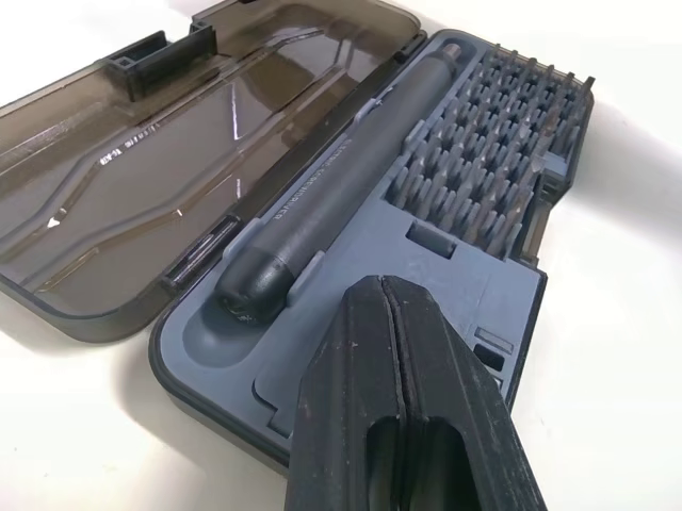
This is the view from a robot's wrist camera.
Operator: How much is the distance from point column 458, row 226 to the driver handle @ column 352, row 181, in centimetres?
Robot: 3.4 centimetres
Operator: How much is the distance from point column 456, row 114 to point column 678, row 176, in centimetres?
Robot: 9.9 centimetres
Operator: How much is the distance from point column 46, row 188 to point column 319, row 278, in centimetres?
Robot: 8.5 centimetres
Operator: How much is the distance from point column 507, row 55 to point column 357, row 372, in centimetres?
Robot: 18.3 centimetres
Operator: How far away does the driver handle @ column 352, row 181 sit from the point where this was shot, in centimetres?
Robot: 12.1 centimetres
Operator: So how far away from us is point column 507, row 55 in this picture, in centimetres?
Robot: 18.8 centimetres
